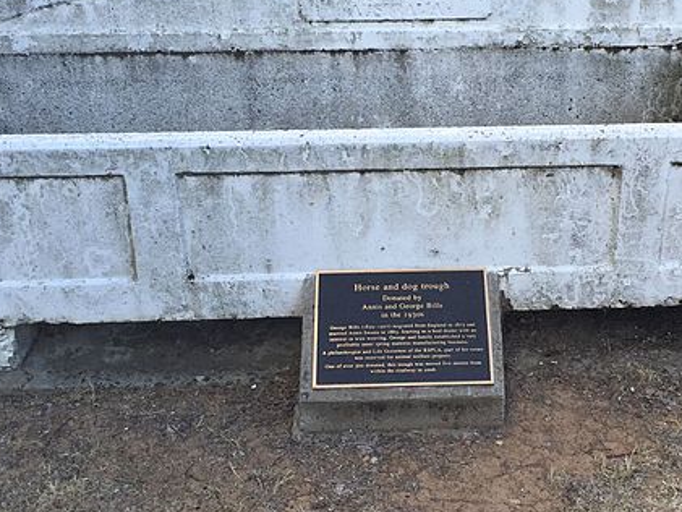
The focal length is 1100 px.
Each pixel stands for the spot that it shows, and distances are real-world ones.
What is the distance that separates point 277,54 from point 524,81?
125 centimetres

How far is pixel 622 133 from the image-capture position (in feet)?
13.9

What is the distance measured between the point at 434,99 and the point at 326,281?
4.93 feet

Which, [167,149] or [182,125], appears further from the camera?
[182,125]

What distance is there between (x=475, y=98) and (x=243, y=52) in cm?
119

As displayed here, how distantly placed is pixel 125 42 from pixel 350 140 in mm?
1667

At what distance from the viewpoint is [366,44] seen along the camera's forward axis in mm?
5383

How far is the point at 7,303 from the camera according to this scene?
4.64m

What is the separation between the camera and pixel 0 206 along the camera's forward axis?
4434 mm

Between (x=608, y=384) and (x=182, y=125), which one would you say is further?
(x=182, y=125)

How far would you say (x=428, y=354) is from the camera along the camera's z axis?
4311mm

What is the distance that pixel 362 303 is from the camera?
14.6 feet

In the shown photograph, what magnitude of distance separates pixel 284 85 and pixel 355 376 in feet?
6.09

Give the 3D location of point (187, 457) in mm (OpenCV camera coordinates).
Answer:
(-573, 756, 4294)

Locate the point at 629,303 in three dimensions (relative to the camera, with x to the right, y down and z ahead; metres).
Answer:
(1.22, 0.20, 4.62)

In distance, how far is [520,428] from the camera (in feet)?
14.2

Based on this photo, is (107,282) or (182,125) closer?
(107,282)

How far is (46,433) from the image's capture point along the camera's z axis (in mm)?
4466

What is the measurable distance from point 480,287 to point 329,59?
162 cm

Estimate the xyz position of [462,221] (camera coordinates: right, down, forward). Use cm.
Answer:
(49, -14, 443)

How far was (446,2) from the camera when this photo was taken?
5237 millimetres
